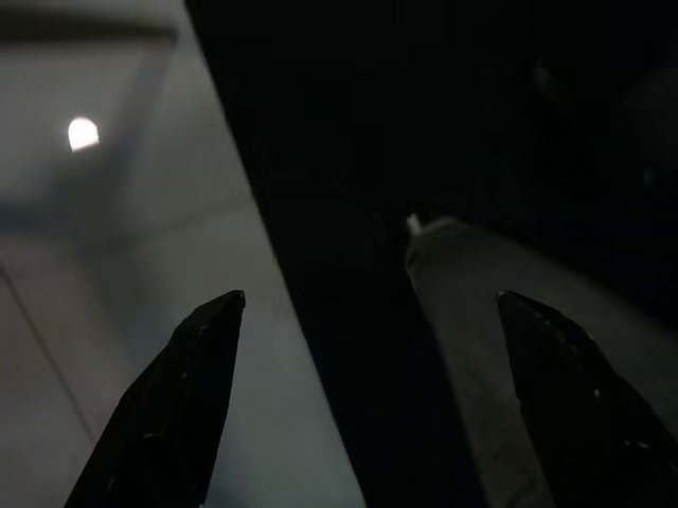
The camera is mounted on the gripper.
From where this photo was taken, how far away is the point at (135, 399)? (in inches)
The point at (135, 399) is at a depth of 2.8 inches.
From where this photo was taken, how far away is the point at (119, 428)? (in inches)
The point at (119, 428) is at a depth of 2.6 inches.
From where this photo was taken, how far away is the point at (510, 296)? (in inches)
The point at (510, 296) is at a depth of 3.6 inches.
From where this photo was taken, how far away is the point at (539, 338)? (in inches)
The point at (539, 338) is at a depth of 3.5 inches.
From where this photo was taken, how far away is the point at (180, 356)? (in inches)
The point at (180, 356) is at a depth of 3.1 inches.
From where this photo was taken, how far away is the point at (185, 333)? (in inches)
The point at (185, 333) is at a depth of 3.2 inches.
